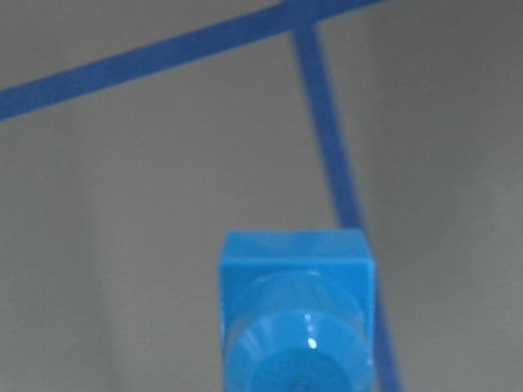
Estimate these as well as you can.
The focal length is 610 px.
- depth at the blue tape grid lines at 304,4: 22.7 cm.
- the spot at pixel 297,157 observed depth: 24.0 cm.
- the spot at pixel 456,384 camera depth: 27.3 cm.
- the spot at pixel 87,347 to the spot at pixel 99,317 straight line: 1.4 cm.
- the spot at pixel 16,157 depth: 22.8 cm.
